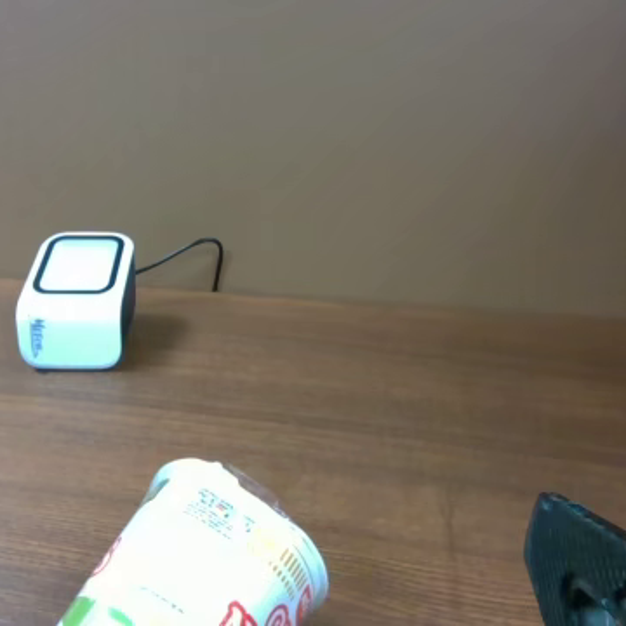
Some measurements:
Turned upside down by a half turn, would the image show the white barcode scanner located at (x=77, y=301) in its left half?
No

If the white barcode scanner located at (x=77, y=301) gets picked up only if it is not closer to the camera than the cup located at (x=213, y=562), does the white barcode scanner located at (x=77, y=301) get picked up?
Yes

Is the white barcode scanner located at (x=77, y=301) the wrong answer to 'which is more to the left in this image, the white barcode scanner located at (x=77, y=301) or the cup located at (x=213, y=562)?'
No

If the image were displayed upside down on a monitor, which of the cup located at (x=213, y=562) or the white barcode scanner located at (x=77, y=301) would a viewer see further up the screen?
The cup

